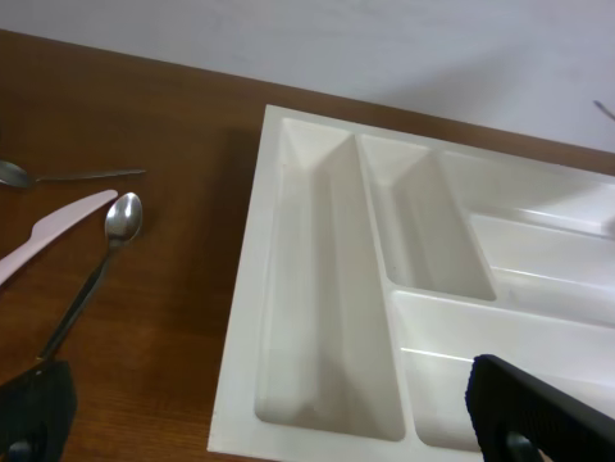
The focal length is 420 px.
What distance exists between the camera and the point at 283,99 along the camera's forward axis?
0.557 m

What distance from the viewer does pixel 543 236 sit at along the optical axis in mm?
375

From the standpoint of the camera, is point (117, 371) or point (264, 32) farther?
point (264, 32)

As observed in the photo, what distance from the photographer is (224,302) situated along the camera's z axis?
28.4cm

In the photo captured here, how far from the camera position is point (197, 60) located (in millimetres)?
570

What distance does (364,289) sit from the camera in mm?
282

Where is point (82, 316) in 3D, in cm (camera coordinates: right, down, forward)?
(-14.0, 5.3, 24.9)

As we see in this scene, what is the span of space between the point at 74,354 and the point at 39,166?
196 millimetres

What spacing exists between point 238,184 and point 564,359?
0.291 m

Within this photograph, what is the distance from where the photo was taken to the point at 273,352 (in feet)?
0.869

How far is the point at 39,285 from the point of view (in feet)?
0.839

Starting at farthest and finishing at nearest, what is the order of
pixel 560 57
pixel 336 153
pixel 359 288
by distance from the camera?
pixel 560 57 → pixel 336 153 → pixel 359 288

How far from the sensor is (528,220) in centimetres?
46.2

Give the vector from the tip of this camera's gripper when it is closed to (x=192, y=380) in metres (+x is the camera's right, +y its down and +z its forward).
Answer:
(-0.058, 0.053, 0.143)

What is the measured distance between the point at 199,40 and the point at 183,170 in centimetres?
26.2

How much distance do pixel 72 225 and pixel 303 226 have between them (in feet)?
0.607

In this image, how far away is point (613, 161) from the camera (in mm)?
660

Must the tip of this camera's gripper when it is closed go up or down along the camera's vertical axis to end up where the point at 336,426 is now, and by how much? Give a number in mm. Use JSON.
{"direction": "down", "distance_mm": 77}

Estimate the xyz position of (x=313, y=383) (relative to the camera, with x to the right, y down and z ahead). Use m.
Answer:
(0.003, 0.093, 0.256)

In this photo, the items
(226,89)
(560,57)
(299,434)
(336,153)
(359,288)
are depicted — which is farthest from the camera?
(560,57)

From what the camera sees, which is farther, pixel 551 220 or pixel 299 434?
pixel 551 220

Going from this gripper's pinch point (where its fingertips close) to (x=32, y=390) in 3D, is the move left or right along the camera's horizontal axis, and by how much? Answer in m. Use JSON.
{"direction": "left", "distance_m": 0.045}

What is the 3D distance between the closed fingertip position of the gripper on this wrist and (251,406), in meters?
0.100

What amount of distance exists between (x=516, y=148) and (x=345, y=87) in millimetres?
258

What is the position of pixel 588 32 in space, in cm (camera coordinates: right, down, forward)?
(36.5, -25.8, 56.7)

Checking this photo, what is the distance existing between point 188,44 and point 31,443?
57.3 centimetres
